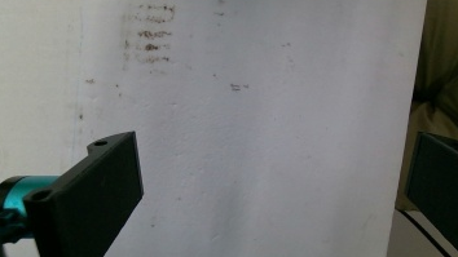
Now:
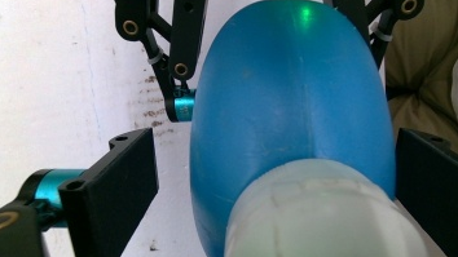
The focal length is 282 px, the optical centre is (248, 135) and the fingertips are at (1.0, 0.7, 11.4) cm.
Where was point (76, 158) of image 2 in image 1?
[47, 68]
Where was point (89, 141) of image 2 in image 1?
[67, 51]
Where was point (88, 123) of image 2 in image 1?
[70, 30]
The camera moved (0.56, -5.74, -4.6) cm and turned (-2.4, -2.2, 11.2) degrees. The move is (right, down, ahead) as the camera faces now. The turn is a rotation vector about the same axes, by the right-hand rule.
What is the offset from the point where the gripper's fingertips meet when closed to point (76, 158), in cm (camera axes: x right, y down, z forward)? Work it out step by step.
Match in image 1: (47, 68)
Lens distortion: small
Corrected for the turn = (47, 68) rotated by (2.4, 2.2, -11.2) degrees = (51, 96)
Parallax in y = 96 - 158 = -62 px
Pixels from centre = 96 - 135 = -39 px
Depth = (focal length * move down - pixels from centre * move ahead) / parallax = (282 * (-5.74) - (-39) * (-4.6)) / (-62) = (-1618.68 - 179.4) / (-62) = -1798.08 / (-62) = 29.0 cm
Right of the camera = (x - centre x) * depth / focal length = (76 - 248) * 29.0 / 282 = -17.7 cm
Down from the camera = (y - centre y) * depth / focal length = (158 - 135) * 29.0 / 282 = 2.4 cm
From the fingertips = (right, down, depth) - fingertips = (-17.7, 2.4, 29.0) - (1.0, 0.7, 11.4) = (-18.7, 1.7, 17.6) cm
Would the fingertips close on that exact spot? no
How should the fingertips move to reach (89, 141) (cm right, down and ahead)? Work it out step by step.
Match in image 1: (67, 51)
Lens distortion: small
Corrected for the turn = (67, 51) rotated by (2.4, 2.2, -11.2) degrees = (66, 76)
Parallax in y = 76 - 141 = -65 px
Pixels from centre = 76 - 135 = -59 px
Depth = (focal length * move down - pixels from centre * move ahead) / parallax = (282 * (-5.74) - (-59) * (-4.6)) / (-65) = (-1618.68 - 271.4) / (-65) = -1890.08 / (-65) = 29.1 cm
Right of the camera = (x - centre x) * depth / focal length = (89 - 248) * 29.1 / 282 = -16.4 cm
Down from the camera = (y - centre y) * depth / focal length = (141 - 135) * 29.1 / 282 = 0.6 cm
From the fingertips = (right, down, depth) - fingertips = (-16.4, 0.6, 29.1) - (1.0, 0.7, 11.4) = (-17.4, -0.1, 17.7) cm
Would the fingertips close on that exact spot? no
